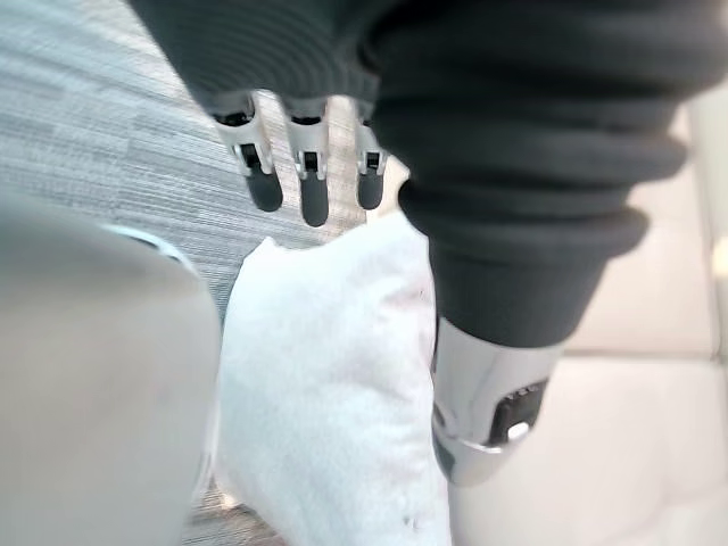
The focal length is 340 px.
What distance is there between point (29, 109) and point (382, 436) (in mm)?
635

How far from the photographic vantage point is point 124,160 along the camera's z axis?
20.58 inches

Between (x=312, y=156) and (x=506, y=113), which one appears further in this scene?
(x=312, y=156)

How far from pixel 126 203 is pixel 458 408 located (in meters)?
0.597

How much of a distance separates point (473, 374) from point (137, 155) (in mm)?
631

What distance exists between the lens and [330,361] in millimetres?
329

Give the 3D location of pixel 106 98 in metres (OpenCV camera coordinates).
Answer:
(-0.402, -0.275, 0.522)

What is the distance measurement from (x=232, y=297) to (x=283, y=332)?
0.621 feet

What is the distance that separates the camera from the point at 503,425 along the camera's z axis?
9.3 cm

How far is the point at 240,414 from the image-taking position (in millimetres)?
411

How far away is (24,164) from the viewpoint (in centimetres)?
46.5

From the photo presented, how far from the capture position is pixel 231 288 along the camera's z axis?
1.878 ft

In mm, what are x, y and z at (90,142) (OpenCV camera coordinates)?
(-412, -201, 505)

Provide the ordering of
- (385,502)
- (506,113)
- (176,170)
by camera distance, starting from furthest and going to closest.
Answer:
1. (176,170)
2. (385,502)
3. (506,113)

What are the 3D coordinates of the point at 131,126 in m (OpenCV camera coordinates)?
(-0.371, -0.236, 0.533)

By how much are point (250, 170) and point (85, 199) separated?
496 millimetres

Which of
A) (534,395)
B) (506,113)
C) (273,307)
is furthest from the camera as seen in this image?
(273,307)

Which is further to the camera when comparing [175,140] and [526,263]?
[175,140]

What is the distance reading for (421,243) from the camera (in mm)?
314

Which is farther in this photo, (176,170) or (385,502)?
(176,170)

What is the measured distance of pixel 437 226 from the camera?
2.59 inches

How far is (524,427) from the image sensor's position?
96 millimetres
